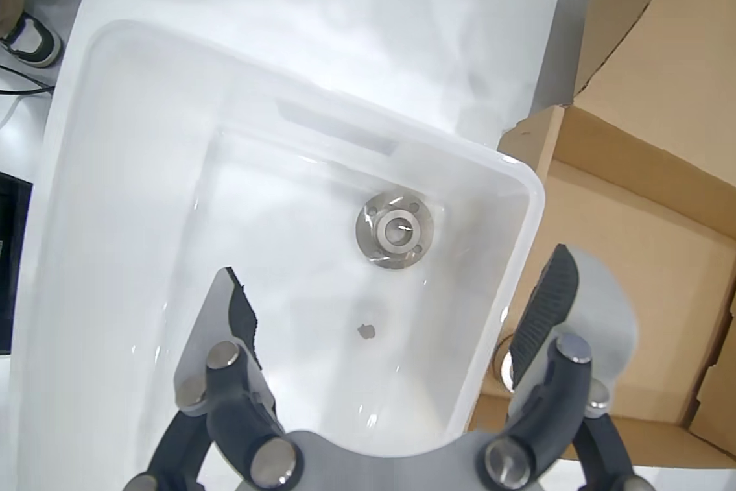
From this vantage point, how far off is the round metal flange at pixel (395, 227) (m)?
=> ~0.235 m
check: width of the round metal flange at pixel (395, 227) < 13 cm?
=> yes
